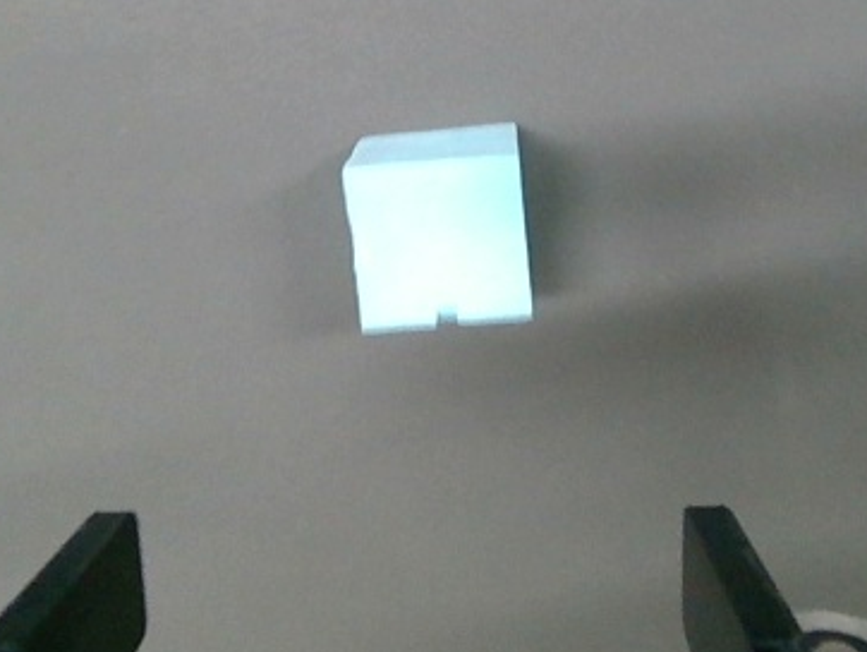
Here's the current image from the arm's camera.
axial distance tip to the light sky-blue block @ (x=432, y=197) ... 15.3 centimetres
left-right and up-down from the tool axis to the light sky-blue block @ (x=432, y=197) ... left 0.4 centimetres; up 5.6 centimetres
